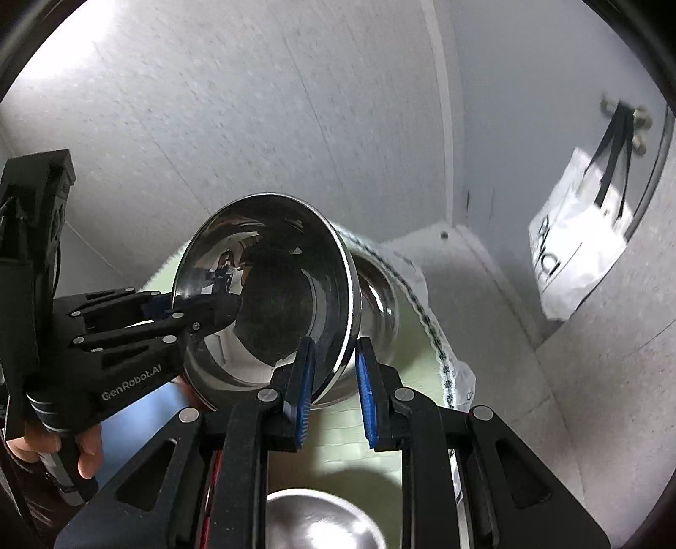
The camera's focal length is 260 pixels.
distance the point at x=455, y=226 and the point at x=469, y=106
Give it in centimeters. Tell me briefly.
They're about 73.1 cm apart.
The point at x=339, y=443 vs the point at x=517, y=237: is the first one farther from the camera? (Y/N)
N.
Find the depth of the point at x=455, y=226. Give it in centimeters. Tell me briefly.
Looks like 137.1 cm.
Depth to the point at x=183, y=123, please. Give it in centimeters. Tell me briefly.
The depth is 69.5 cm.
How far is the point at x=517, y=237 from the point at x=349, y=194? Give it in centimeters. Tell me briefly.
It's about 77.5 cm.
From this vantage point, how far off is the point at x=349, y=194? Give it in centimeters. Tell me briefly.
It's about 115.5 cm away.
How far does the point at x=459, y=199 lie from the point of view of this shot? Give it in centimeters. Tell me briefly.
It's about 123.4 cm away.
